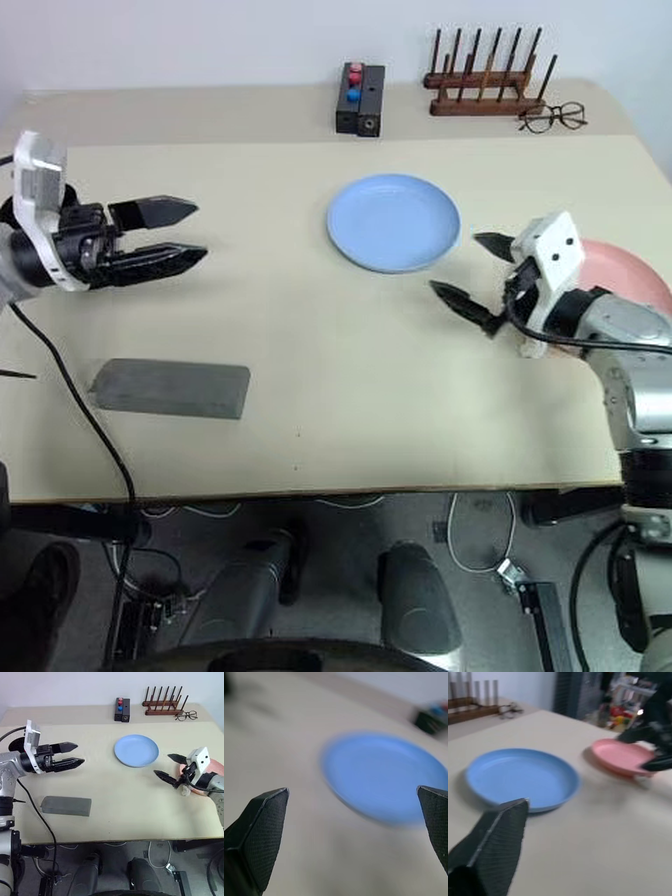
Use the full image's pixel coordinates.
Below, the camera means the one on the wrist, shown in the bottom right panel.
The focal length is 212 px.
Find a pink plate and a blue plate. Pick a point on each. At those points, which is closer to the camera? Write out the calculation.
Pink plate: at (620, 757), depth: about 55.7 cm
Blue plate: at (521, 776), depth: about 38.7 cm
Compare the depths: 38.7 < 55.7
Closer to the camera: blue plate
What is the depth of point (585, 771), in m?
0.464
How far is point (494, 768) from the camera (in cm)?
38.5
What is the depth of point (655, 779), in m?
0.507
